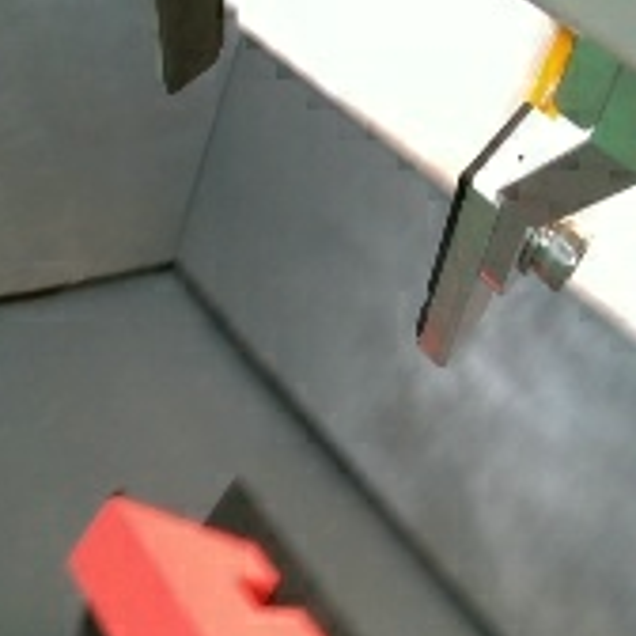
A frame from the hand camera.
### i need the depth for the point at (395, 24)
24.6 in

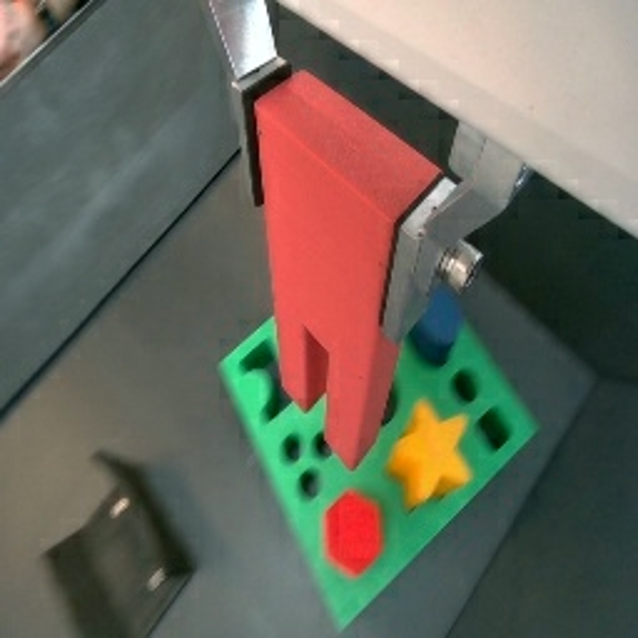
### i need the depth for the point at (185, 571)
15.4 in

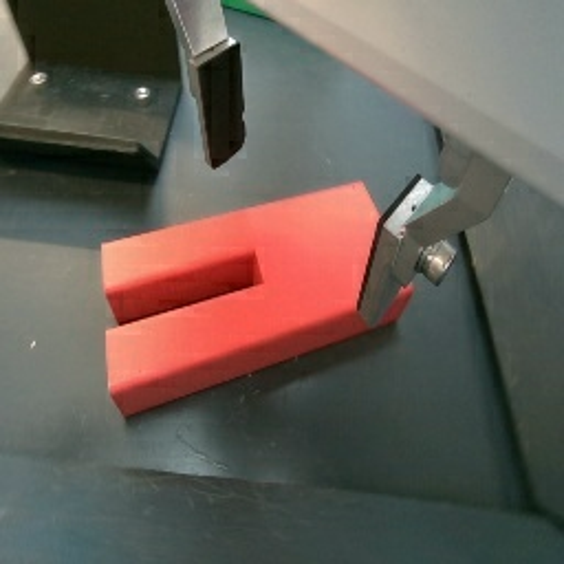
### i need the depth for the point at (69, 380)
6.6 in

